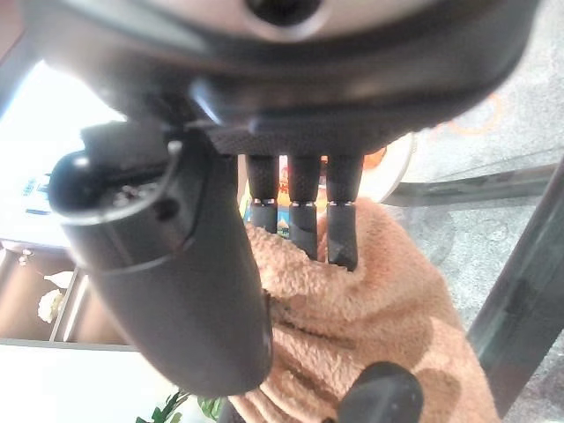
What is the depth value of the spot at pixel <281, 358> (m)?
roughly 0.103 m
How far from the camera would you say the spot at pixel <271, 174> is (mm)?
roughly 130 mm
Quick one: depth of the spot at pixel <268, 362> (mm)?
roughly 89 mm
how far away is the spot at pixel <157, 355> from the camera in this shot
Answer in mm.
roughly 67 mm
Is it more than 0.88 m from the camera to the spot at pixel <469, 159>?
no
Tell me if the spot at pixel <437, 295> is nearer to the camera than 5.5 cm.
no
